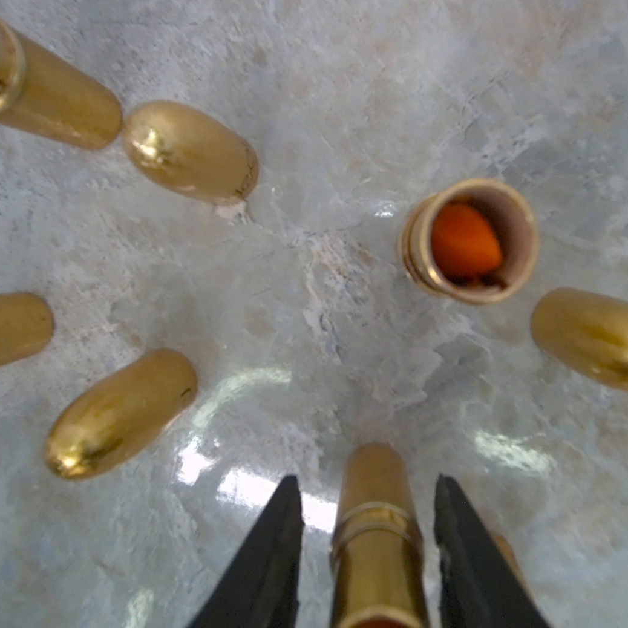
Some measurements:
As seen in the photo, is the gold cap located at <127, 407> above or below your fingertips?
above
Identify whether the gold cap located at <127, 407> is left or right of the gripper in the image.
left
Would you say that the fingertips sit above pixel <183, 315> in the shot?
no
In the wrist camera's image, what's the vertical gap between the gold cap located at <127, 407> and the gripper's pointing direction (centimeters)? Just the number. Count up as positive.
2.0
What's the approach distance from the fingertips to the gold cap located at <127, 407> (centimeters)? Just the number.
0.6
